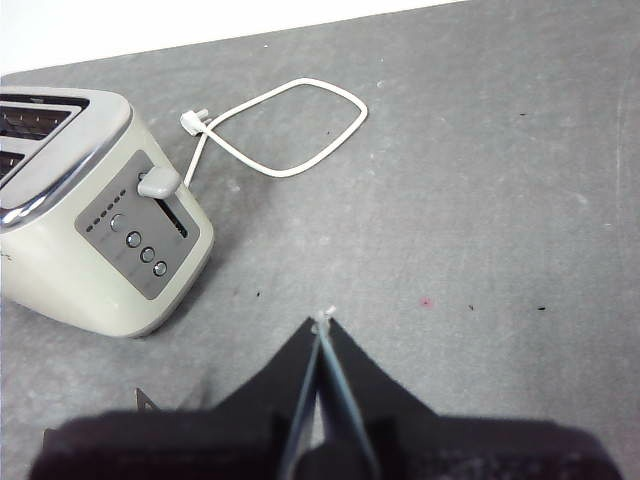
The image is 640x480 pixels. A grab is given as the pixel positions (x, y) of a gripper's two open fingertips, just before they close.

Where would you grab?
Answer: [[174, 137], [216, 120]]

